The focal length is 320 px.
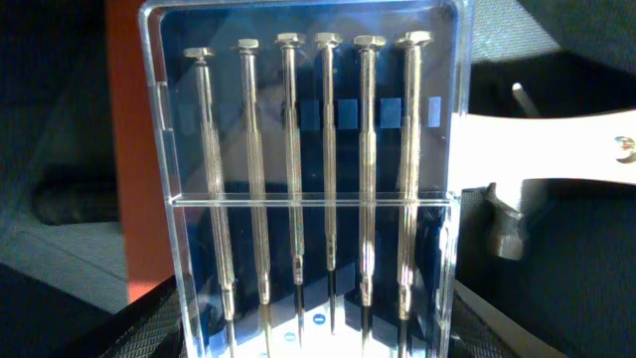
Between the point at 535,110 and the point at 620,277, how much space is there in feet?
0.196

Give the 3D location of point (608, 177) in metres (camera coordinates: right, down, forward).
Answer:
(0.087, -0.001, 0.096)

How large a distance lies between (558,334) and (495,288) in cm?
3.0

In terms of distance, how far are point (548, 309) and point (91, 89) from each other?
177 millimetres

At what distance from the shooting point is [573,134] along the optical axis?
0.095 meters

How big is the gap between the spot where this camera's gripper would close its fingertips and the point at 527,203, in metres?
0.085

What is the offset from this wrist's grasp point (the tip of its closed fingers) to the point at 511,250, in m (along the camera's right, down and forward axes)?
(0.075, -0.006, 0.028)

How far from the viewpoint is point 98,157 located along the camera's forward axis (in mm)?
116

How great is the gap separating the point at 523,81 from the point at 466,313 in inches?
3.53

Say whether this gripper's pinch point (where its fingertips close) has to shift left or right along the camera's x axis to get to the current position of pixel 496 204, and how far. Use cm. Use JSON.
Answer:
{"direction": "right", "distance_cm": 6.8}

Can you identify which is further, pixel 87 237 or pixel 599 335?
pixel 87 237

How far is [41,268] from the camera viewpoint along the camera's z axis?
13.0 cm

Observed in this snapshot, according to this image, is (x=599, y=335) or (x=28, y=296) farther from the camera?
(x=28, y=296)

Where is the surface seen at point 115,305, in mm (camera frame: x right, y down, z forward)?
(-88, 54, 137)

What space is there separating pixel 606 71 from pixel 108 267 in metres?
0.197

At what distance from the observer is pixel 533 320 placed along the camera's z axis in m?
0.116

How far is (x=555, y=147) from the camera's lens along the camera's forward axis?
98 millimetres

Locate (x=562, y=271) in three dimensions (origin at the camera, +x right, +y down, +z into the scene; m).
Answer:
(0.089, 0.034, 0.117)

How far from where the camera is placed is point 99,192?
115mm

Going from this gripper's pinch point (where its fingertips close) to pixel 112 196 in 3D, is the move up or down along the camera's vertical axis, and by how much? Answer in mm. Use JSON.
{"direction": "up", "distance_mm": 28}

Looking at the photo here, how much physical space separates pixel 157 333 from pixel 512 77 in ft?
0.434

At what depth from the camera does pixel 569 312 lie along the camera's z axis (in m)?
0.108

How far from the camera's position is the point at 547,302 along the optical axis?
0.380ft

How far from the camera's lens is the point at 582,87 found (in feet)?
0.381
